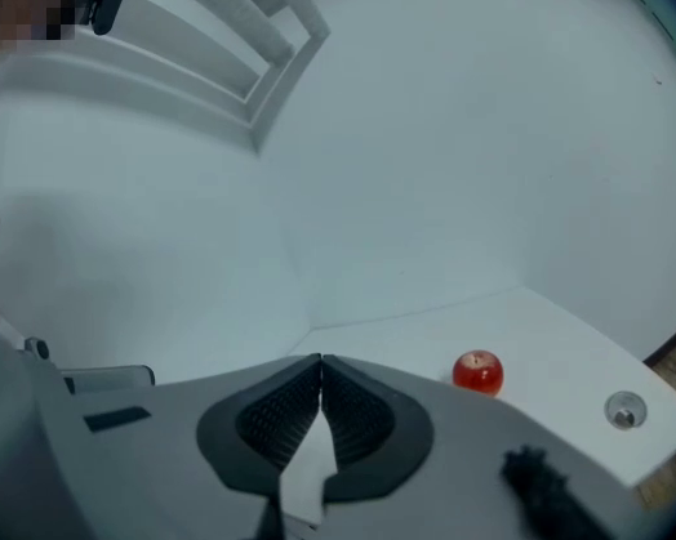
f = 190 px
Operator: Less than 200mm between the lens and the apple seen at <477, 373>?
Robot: Nope
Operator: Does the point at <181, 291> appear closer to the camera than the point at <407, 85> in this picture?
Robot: Yep
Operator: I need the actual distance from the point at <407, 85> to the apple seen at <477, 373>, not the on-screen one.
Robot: 826mm
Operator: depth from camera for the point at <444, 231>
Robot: 567mm
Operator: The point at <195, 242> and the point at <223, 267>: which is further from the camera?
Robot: The point at <223, 267>
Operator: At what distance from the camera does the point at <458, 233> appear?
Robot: 554mm
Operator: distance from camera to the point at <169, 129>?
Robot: 378mm
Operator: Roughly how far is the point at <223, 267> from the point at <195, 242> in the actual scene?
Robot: 107mm
